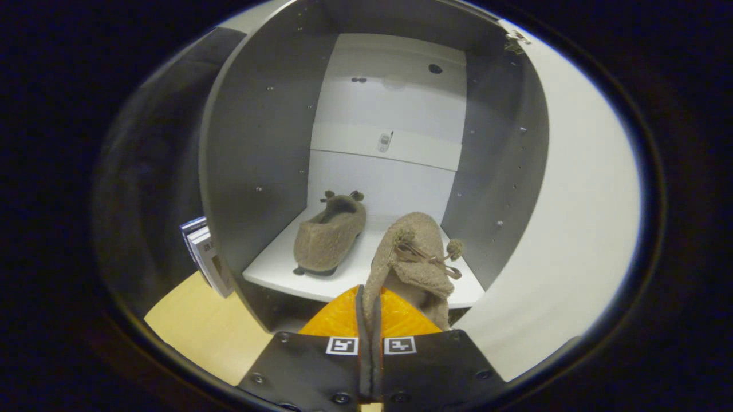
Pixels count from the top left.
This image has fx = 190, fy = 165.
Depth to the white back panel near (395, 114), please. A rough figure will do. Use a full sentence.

In this image, the depth of the white back panel near (395, 114) is roughly 14 in.

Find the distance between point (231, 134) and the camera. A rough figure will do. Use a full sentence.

The camera's distance to point (231, 134) comes out to 6 in.

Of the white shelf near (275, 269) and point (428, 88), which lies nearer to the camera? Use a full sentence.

Comparing the white shelf near (275, 269) with point (428, 88), the nearer to the camera is the white shelf near (275, 269).

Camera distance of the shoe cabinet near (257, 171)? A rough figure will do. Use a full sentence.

The image puts the shoe cabinet near (257, 171) at a depth of 9 in.

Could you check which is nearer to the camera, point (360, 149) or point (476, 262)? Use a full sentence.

For point (360, 149) versus point (476, 262), closer to the camera is point (476, 262).

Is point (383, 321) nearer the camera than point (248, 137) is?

Yes

